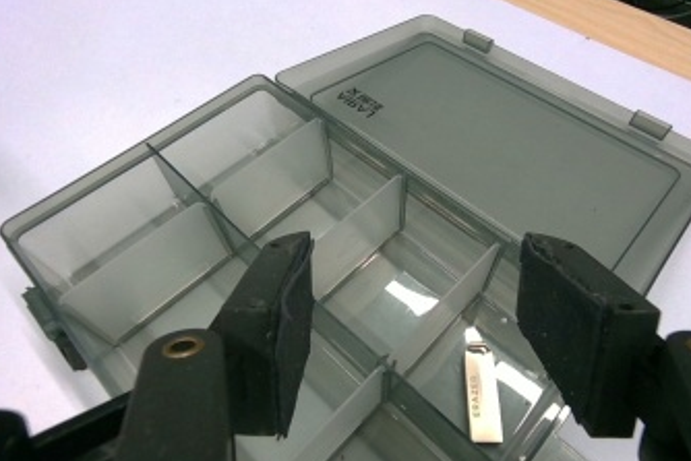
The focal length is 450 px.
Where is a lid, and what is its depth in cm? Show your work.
Pixel: (565, 166)
Edges: (327, 53), (683, 225)
Span in pixels = √((683 - 327)² + (225 - 53)²) = 395 px
Actual span ≈ 20.8 cm
Depth = focal length · actual span / span in pixels = 450 · 20.8 / 395 = 23.7 cm
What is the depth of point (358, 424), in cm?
16.4
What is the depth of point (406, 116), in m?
0.25
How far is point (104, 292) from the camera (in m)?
0.17
